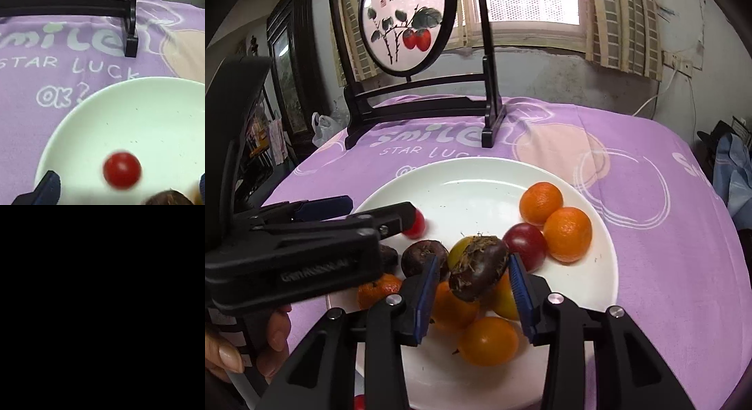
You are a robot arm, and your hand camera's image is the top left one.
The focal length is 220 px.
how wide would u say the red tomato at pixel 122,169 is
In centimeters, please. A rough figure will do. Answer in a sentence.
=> For the red tomato at pixel 122,169, the width is 3 centimeters.
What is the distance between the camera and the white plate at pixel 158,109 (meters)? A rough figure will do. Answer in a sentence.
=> The depth of the white plate at pixel 158,109 is 0.23 meters.
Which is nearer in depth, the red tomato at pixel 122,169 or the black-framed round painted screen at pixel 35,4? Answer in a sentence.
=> Depth-wise, of the red tomato at pixel 122,169 and the black-framed round painted screen at pixel 35,4, the nearer is the red tomato.
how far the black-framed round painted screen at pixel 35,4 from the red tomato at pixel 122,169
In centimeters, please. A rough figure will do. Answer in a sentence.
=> The vector from the black-framed round painted screen at pixel 35,4 to the red tomato at pixel 122,169 has a length of 29 centimeters.
